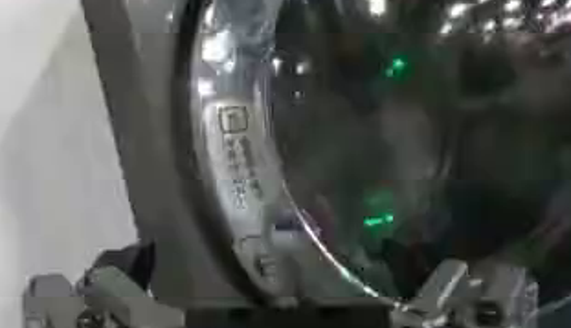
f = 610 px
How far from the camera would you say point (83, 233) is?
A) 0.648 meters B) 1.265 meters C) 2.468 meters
B)

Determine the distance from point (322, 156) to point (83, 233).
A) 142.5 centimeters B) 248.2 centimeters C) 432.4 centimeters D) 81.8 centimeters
D)

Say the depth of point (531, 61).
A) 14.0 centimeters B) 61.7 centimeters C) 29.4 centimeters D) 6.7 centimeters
B)

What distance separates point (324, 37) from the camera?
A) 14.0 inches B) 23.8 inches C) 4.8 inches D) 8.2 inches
B)

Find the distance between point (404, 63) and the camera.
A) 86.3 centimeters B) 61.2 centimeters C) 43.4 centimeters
B)

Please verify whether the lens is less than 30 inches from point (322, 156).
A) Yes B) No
A)

